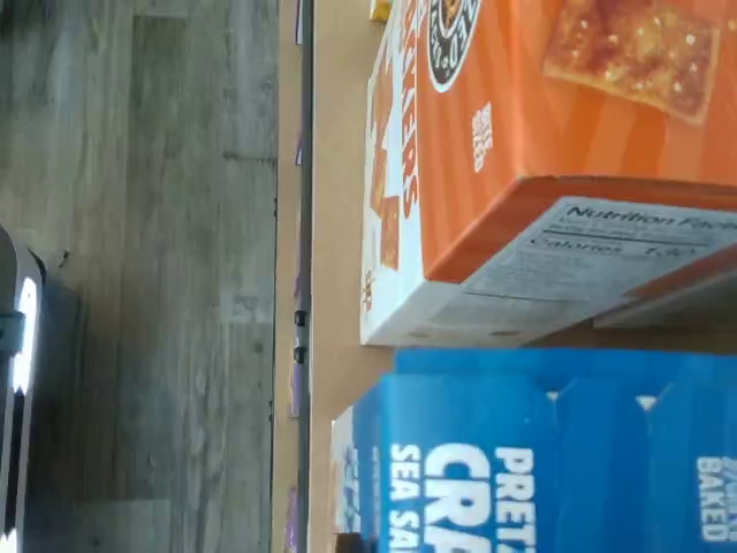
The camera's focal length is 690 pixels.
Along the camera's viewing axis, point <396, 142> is 25.1 cm out.
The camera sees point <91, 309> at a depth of 101.4 cm.
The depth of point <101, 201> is 105.4 cm.
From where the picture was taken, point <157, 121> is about 109.9 cm away.
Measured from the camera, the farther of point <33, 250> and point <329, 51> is point <33, 250>.
